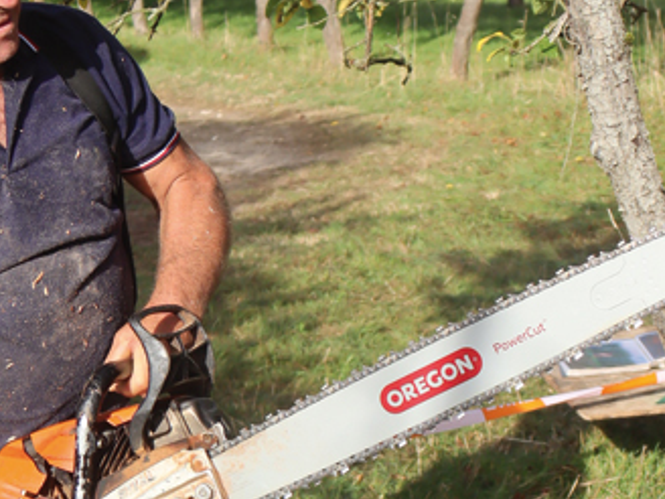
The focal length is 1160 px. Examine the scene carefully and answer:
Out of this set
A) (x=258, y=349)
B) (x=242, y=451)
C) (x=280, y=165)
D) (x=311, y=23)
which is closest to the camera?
(x=242, y=451)

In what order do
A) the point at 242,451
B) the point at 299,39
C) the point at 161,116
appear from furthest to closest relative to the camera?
the point at 299,39, the point at 161,116, the point at 242,451

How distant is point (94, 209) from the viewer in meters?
2.48

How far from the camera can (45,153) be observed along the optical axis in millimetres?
2434

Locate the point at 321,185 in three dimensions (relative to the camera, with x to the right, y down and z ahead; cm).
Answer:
(-8, -49, 896)

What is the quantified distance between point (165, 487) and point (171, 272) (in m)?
0.53

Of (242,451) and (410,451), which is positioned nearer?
(242,451)

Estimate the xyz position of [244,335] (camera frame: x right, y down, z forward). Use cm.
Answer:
(-43, 42, 591)

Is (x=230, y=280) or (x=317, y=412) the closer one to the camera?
(x=317, y=412)

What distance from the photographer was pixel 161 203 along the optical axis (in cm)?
271

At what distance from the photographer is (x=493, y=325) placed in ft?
7.36

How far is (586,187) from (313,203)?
6.58 ft

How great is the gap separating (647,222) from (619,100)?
0.97ft

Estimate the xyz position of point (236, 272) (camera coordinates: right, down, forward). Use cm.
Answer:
(-56, 13, 699)

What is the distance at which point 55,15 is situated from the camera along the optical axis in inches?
104

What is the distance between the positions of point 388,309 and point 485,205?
2.06m

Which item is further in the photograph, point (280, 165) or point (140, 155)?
point (280, 165)

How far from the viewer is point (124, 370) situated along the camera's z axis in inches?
94.8

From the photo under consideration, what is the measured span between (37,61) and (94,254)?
0.42 meters

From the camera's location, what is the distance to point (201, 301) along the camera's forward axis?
2547mm

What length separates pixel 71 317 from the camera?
7.99ft

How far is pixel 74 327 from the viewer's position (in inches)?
96.0

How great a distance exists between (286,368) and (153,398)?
10.8 feet
